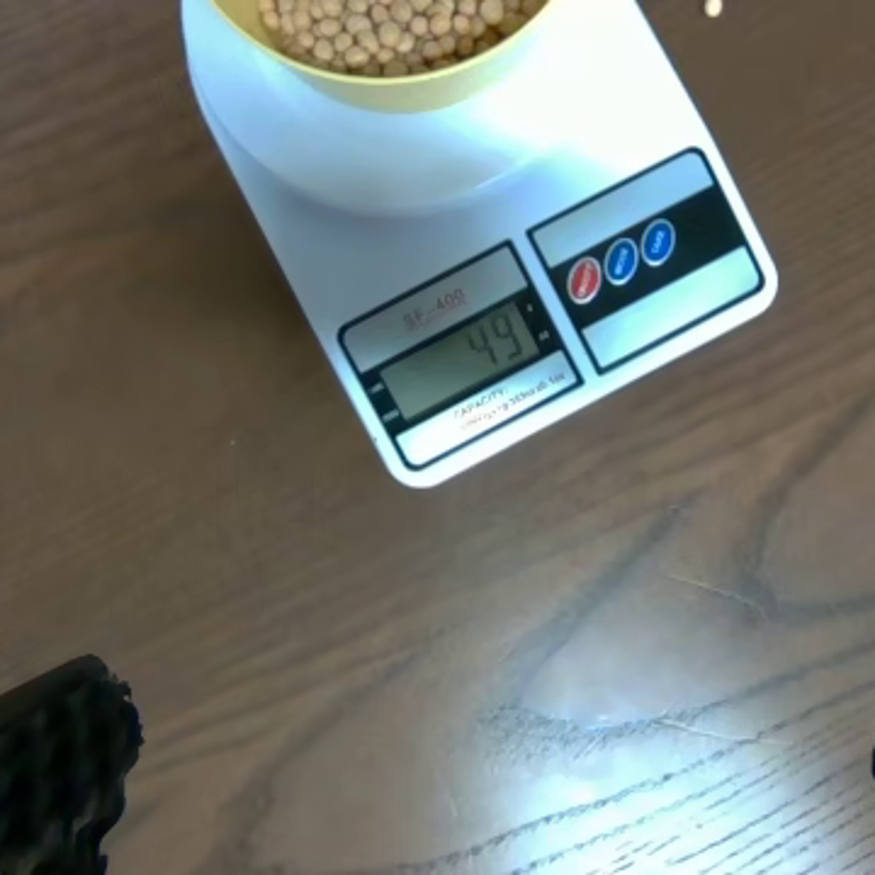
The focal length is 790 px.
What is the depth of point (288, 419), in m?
0.286
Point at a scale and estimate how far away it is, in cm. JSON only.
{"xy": [676, 147], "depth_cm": 27.1}
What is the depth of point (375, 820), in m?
0.277
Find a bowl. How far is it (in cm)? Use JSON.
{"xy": [387, 91], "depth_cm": 21.8}
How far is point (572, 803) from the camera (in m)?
0.278
